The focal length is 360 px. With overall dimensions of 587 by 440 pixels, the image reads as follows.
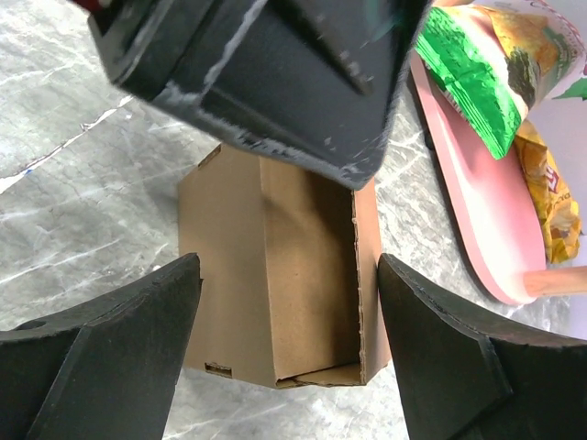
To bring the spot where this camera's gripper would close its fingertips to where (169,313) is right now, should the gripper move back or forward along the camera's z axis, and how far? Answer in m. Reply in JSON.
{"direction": "back", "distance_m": 0.035}

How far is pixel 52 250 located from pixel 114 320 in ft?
0.428

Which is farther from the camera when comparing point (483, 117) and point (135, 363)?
point (483, 117)

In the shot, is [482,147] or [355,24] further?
[482,147]

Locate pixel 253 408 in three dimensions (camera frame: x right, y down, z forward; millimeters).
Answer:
(-29, 119, 224)

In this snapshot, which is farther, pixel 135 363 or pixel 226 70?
pixel 135 363

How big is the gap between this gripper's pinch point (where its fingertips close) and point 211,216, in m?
0.052

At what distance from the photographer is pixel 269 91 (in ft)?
0.225

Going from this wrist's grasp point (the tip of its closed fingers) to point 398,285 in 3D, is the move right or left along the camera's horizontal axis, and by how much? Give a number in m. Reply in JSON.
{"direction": "right", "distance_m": 0.038}

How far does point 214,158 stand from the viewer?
6.98 inches

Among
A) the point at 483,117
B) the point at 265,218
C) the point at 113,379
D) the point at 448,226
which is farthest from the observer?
the point at 448,226

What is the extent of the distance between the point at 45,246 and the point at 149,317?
0.391ft

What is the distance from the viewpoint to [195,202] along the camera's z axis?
0.198 m

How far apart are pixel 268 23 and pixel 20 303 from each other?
0.184 m

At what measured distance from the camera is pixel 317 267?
0.146 m

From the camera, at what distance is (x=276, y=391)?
0.774 feet

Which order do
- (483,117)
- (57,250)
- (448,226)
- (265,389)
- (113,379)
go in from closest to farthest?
1. (113,379)
2. (57,250)
3. (265,389)
4. (483,117)
5. (448,226)

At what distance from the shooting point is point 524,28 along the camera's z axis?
1.205 ft

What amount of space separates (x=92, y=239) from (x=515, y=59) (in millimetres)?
398

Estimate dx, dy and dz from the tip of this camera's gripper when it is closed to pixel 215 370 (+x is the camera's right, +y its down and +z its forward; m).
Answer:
(-0.035, 0.054, 0.021)

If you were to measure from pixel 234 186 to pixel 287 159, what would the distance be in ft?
0.268

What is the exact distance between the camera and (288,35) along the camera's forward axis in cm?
6.4

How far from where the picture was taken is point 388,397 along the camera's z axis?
11.48 inches

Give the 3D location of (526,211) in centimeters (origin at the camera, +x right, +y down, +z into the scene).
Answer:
(29.8, -0.9, 47.0)

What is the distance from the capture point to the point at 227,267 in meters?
0.162

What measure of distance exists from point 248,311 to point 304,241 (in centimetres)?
3.6

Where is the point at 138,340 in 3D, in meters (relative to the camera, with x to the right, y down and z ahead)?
(-0.042, 0.032, 0.094)
